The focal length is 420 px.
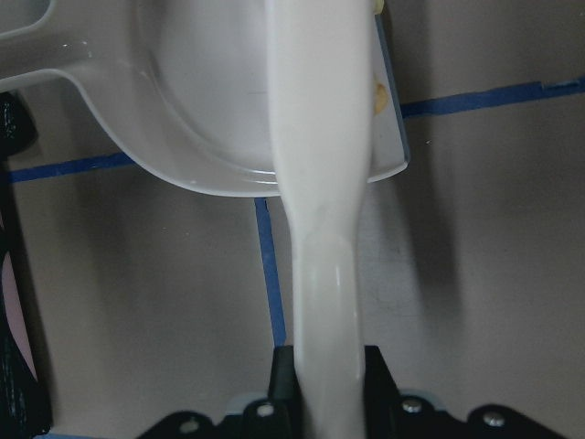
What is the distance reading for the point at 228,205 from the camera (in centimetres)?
29.9

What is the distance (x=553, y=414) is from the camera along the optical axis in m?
0.26

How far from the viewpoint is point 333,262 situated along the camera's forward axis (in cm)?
13.9

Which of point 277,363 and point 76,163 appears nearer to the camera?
point 277,363

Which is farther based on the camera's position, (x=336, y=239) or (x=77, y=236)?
(x=77, y=236)

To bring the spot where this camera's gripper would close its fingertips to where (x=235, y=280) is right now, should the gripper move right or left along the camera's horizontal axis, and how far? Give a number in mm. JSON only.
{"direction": "left", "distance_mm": 54}

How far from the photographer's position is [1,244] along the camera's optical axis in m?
0.35

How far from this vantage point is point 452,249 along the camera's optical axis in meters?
0.26

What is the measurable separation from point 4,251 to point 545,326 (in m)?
0.41

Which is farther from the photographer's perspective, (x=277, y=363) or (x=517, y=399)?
(x=517, y=399)

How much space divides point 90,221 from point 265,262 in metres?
0.15

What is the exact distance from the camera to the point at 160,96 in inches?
11.26

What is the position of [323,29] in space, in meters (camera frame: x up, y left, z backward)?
(0.065, -0.010, -0.144)

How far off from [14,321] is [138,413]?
0.423 feet

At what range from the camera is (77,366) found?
0.35m

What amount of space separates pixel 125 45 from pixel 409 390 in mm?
285

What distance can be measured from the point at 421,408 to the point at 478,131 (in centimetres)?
18.4

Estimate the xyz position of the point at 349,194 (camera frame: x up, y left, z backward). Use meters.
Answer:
(0.009, -0.019, -0.141)

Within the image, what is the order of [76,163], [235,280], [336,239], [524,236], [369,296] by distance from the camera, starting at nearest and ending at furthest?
[336,239]
[524,236]
[369,296]
[235,280]
[76,163]

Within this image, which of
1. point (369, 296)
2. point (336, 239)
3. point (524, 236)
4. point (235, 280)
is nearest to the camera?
point (336, 239)

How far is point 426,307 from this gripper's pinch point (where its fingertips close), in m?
0.13

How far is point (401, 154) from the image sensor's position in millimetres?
247

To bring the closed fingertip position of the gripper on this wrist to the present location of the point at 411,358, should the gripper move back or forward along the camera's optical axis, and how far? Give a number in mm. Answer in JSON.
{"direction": "forward", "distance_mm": 115}

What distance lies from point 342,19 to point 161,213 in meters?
0.21

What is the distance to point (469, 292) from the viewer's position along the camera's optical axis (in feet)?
0.85

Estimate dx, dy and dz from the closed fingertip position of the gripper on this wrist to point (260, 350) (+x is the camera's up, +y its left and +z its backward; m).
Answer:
(-0.036, 0.037, -0.146)

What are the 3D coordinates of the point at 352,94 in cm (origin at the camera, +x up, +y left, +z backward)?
(4.3, -2.0, -14.3)
